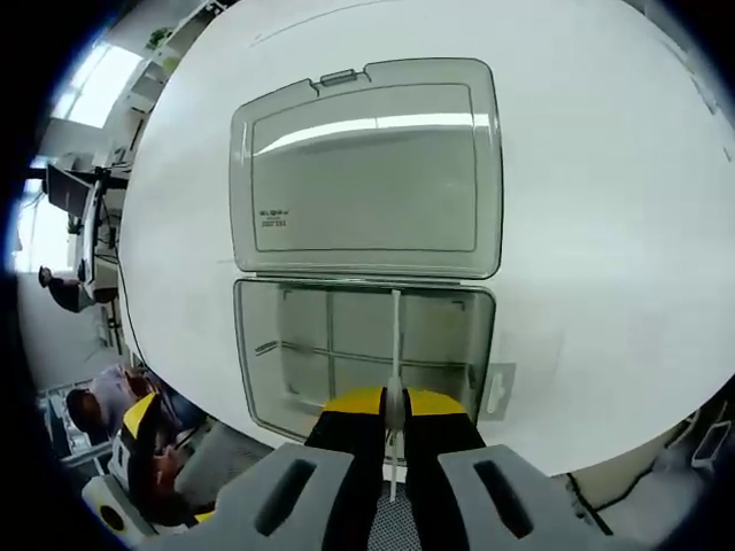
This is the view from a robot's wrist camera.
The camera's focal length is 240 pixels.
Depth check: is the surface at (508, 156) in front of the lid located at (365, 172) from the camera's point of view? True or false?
false
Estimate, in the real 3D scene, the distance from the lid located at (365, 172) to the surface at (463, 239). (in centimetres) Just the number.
6.3
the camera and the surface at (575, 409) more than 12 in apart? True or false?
false
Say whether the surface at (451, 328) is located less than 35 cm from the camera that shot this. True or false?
true
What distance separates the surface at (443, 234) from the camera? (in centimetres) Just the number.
12.1
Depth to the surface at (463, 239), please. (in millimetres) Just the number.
119
